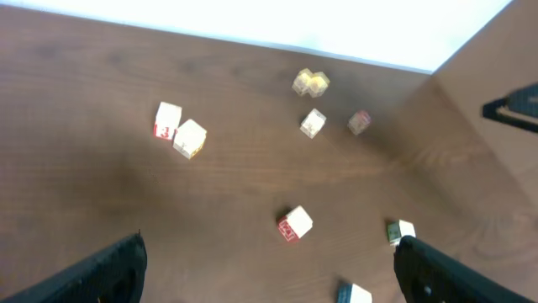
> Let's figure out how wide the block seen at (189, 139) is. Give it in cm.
4.0
